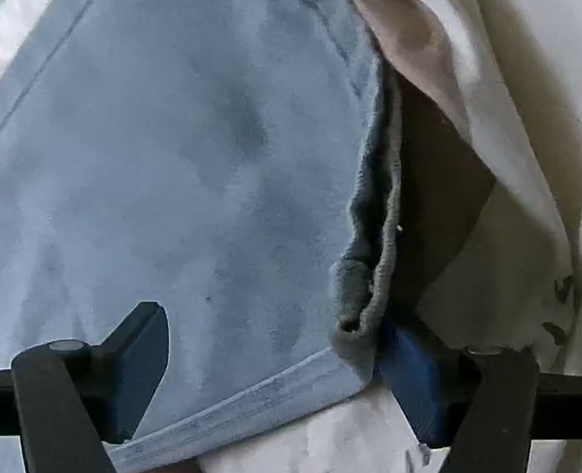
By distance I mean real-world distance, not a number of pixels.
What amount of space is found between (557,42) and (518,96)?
1.7cm

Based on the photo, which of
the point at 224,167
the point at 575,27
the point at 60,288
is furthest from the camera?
the point at 60,288

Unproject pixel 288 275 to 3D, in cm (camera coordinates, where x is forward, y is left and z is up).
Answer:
(23.2, 0.1, -1.4)

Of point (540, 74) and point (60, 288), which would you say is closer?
point (540, 74)

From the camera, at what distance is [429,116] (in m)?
0.174

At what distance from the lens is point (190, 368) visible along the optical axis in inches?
10.84

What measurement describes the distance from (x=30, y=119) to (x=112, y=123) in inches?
3.01

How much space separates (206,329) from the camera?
10.45 inches

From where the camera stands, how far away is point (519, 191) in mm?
155

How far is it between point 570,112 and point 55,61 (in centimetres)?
24.8

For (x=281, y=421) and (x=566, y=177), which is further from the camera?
(x=281, y=421)

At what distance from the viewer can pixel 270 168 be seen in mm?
226

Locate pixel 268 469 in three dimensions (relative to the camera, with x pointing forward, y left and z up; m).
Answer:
(0.262, 0.009, -0.098)

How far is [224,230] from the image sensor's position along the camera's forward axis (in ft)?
0.816

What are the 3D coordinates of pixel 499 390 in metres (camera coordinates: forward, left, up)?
(0.086, -0.029, -0.022)

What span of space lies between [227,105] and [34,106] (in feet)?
0.480

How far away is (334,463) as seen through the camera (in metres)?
0.237

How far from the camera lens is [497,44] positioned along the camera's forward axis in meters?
0.153

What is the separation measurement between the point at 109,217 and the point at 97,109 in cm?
5.2

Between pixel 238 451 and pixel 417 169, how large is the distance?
155 mm

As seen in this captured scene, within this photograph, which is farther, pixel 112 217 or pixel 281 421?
pixel 112 217

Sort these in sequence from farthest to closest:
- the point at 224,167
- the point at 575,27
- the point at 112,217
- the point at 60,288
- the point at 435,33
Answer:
the point at 60,288
the point at 112,217
the point at 224,167
the point at 435,33
the point at 575,27

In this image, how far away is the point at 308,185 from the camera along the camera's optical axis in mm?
217
